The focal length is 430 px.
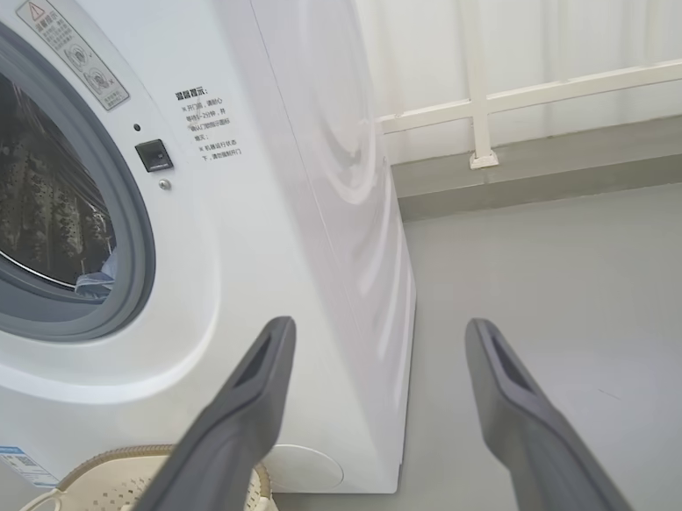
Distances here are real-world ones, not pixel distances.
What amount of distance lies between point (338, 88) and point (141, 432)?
0.459 metres

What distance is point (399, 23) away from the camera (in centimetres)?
110.0

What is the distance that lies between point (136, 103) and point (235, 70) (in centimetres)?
8.9

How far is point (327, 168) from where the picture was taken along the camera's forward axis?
0.406 metres

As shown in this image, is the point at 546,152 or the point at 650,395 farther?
the point at 546,152

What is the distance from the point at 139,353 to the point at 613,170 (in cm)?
105.1

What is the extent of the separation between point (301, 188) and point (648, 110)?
4.017 ft

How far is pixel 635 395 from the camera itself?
21.38 inches

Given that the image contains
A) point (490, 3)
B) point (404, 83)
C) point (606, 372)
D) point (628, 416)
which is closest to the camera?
point (628, 416)

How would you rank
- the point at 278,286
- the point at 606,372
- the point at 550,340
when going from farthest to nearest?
1. the point at 550,340
2. the point at 606,372
3. the point at 278,286

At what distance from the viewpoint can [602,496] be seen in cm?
5.8

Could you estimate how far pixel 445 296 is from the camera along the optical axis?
852 millimetres

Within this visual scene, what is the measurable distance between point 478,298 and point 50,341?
67.6 cm

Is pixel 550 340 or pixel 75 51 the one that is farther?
pixel 550 340

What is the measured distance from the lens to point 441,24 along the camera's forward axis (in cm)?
107.7

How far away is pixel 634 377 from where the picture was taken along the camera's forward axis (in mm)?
567

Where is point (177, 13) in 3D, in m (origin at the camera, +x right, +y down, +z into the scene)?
(-0.094, -0.139, 0.266)

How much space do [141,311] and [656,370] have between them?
66.6 cm

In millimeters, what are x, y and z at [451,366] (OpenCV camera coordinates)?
(181, 183, 687)

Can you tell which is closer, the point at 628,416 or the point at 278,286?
the point at 278,286

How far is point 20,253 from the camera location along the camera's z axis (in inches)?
22.37

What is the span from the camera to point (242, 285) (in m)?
0.361

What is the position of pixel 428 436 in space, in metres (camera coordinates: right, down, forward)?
(0.123, 0.258, 0.584)
